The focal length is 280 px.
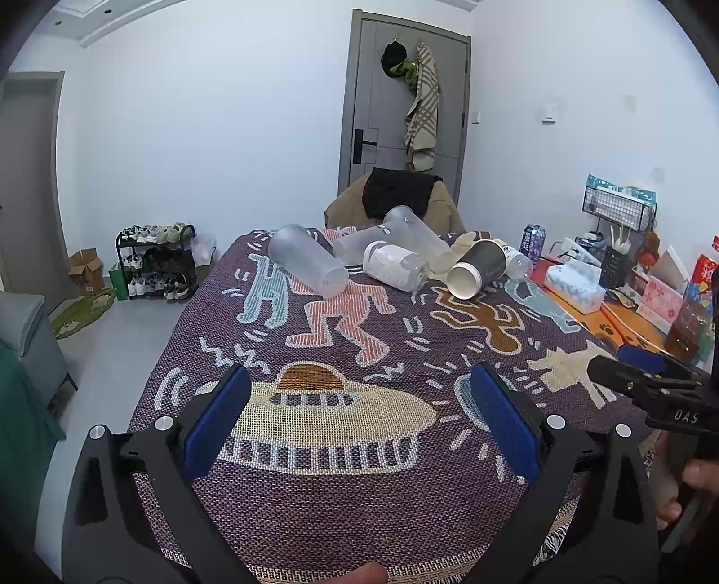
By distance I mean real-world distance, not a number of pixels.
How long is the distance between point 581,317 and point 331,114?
1.776 metres

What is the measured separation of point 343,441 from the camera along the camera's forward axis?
21.6 cm

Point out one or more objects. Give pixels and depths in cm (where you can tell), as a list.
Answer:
- patterned cloth [359, 494]: 17.1 cm
- frosted cup [308, 260]: 44.0 cm
- white-banded clear cup [396, 265]

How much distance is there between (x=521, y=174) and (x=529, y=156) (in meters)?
0.125

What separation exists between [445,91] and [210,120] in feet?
5.448

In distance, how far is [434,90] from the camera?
144.6 cm

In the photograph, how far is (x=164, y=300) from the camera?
1.711m

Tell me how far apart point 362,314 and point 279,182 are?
1620 millimetres

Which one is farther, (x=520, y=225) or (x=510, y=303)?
(x=520, y=225)

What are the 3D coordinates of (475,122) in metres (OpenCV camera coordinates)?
(0.824, -1.177, 1.588)

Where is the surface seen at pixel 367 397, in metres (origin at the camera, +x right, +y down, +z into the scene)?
(0.008, 0.110, 0.263)

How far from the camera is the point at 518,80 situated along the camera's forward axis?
3.437 ft

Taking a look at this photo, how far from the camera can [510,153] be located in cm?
129.5

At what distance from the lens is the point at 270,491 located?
164 mm

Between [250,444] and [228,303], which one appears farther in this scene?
[228,303]

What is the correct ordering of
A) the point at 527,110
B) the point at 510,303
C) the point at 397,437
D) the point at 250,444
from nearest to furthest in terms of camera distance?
the point at 250,444, the point at 397,437, the point at 510,303, the point at 527,110

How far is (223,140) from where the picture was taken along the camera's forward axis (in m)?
1.512

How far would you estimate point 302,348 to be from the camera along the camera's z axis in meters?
0.328
